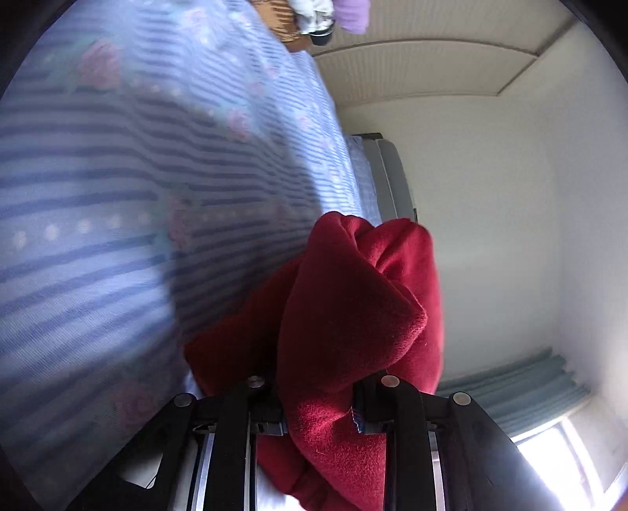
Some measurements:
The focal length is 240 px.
### How far away from the viewer does point (511, 368) sit?
190 centimeters.

### Is it the case that point (449, 292) lies farther from the camera than point (432, 415)? Return a boolean.
True

### Report the depth value at point (313, 425).
Approximately 8 centimeters.

### From where this photo was taken, how far away is point (468, 242)?
Looks like 195 centimeters.

### I want to know how far point (360, 347) is from the camera.
Estimated at 8 centimeters.

